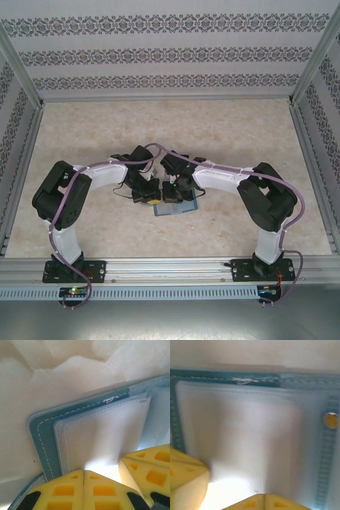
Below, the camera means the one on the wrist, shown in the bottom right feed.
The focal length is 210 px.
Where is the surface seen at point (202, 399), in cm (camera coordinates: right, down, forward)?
(-2.5, -1.2, 9.8)

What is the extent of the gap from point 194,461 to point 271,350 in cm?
6.3

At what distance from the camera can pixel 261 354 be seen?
79 mm

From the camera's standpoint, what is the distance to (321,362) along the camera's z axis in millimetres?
71

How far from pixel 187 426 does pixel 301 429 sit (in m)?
0.06

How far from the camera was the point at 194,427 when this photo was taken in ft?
0.35

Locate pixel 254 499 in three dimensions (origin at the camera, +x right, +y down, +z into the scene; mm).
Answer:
(0, 30, 83)

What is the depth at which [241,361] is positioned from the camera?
0.08m

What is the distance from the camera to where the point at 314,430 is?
0.267ft

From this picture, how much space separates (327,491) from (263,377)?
0.187 ft

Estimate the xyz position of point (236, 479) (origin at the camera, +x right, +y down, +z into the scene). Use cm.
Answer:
(-0.9, 2.8, 10.6)

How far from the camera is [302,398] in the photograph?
0.08 metres

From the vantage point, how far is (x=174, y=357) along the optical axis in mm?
95

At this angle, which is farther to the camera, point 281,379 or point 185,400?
point 185,400

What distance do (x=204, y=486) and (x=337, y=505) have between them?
6.1cm

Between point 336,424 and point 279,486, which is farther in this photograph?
point 279,486

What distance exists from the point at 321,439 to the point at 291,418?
15 millimetres

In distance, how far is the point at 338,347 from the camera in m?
0.07

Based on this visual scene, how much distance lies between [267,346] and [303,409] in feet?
0.09

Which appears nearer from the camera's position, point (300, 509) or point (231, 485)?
point (300, 509)

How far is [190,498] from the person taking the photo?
0.08 meters
